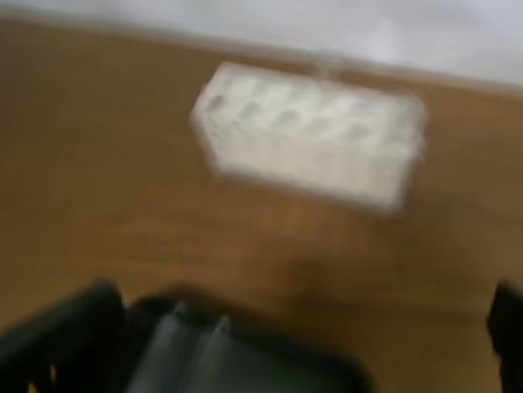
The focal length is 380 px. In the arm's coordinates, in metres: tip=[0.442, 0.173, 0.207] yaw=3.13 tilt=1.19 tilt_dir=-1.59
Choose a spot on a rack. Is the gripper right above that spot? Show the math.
Rack: at (309, 147)
Where the gripper would land: (321, 391)
Offset right in the image: about -0.012 m
Offset up in the image: about 0.172 m
Image right, in the arm's axes = (cos(yaw), sin(yaw)) = (cos(3.13), sin(3.13)) = (-1.000, 0.012)
Image up, in the arm's axes = (-sin(yaw), cos(yaw)) = (-0.012, -1.000)
Move = offset right * image right + offset up * image up = -0.012 * (-1.000, 0.012) + 0.172 * (-0.012, -1.000) = (0.010, -0.172) m
New position = tip + move = (0.442, 0.173) + (0.010, -0.172) = (0.452, 0.001) m
Distance to move = sqrt(0.010^2 + (-0.172)^2) = 0.172 m
Lined up (within 0.02 m)? 0.172 >= 0.02, so no
